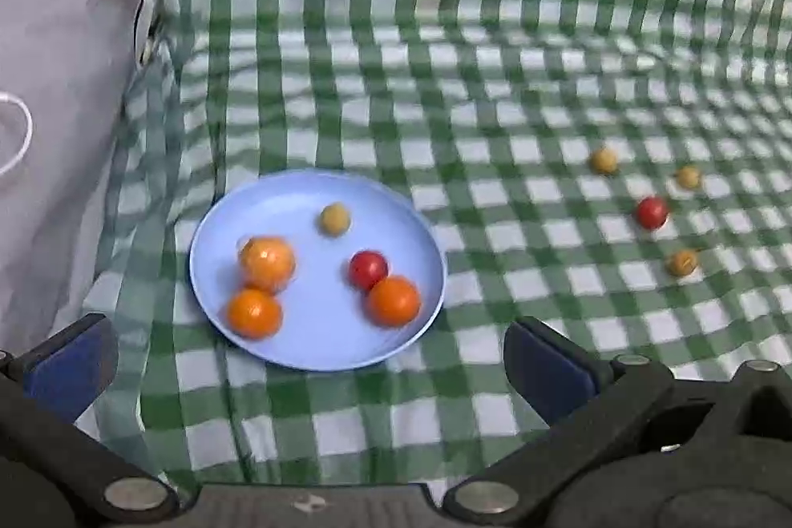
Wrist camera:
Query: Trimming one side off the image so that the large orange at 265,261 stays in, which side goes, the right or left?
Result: Right
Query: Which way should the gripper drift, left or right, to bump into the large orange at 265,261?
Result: Left
